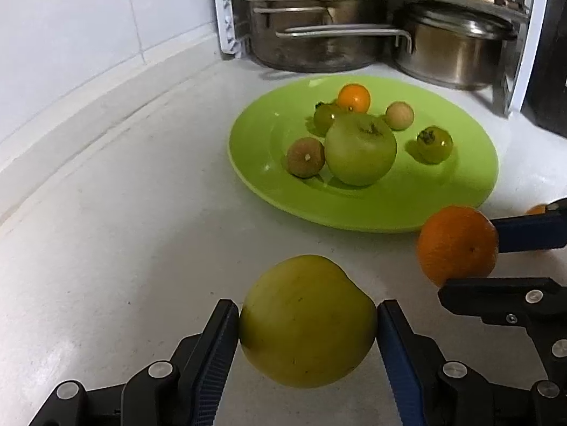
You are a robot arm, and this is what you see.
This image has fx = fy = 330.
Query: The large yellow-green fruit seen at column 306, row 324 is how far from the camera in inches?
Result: 4.0 inches
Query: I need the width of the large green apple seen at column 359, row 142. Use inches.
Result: 1.9 inches
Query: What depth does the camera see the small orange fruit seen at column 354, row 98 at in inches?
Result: 11.1 inches
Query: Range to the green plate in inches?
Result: 8.9 inches
